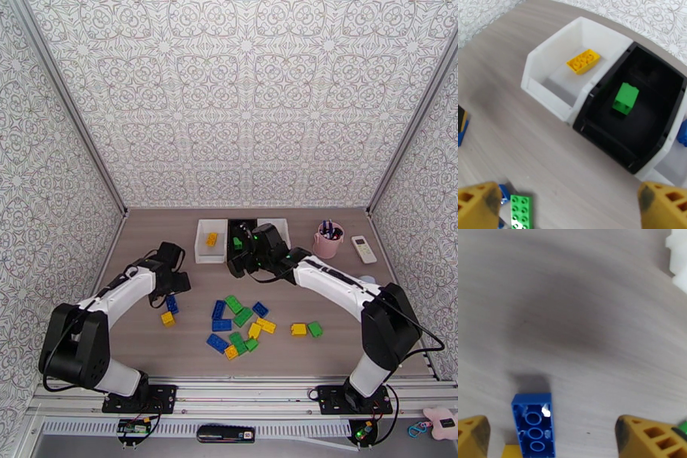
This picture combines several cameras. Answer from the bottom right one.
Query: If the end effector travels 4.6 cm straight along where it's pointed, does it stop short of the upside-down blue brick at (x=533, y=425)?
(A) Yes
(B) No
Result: (B)
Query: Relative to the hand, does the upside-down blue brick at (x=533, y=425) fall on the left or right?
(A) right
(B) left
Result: (B)
